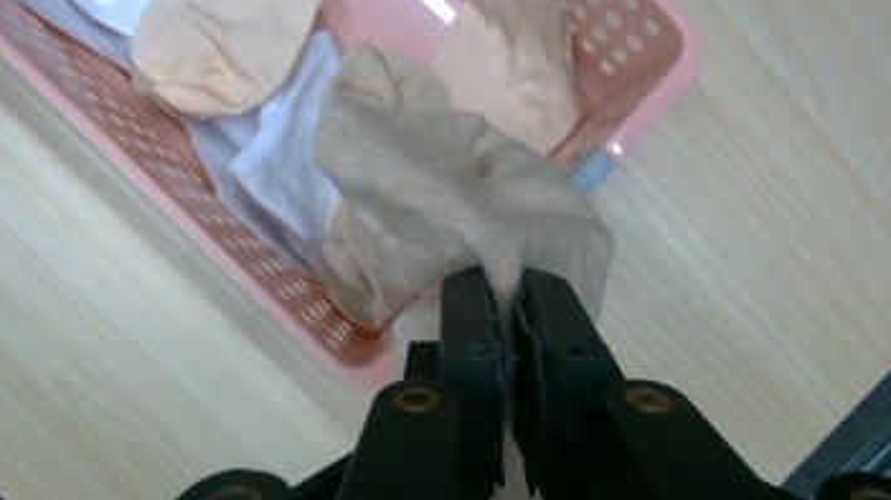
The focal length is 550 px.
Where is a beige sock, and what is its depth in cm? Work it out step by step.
Position in the image: (224, 26)
Opposite edges: (135, 45), (300, 45)
Apparent size = 300 − 135 = 165 px
True size ≈ 8.0 cm
Distance = focal length × true size / apparent size = 550 × 8.0 / 165 = 26.7 cm
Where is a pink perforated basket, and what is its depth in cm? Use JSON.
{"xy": [389, 11], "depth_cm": 29.8}
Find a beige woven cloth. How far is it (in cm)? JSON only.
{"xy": [460, 201], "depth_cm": 12.7}
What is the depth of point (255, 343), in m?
0.300
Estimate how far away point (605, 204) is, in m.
0.317
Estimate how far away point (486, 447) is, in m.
0.082
